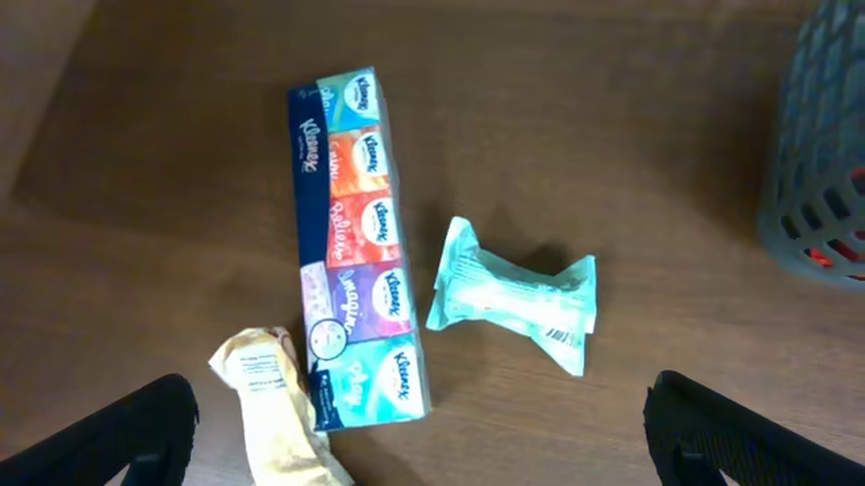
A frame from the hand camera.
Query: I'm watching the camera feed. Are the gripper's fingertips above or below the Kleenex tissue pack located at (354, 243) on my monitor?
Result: Below
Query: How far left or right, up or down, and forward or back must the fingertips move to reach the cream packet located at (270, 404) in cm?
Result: Left by 10.3 cm, down by 14.1 cm, forward by 13.3 cm
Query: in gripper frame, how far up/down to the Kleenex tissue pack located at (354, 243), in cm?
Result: Down by 6.5 cm
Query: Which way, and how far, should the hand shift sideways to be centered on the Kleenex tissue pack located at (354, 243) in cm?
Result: Left by 5.6 cm
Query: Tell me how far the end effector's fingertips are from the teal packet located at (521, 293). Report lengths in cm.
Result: 20.6 cm
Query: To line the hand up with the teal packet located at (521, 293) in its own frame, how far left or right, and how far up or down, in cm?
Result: Right by 5.8 cm, down by 8.6 cm
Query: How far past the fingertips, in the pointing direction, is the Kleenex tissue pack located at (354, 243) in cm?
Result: 21.0 cm
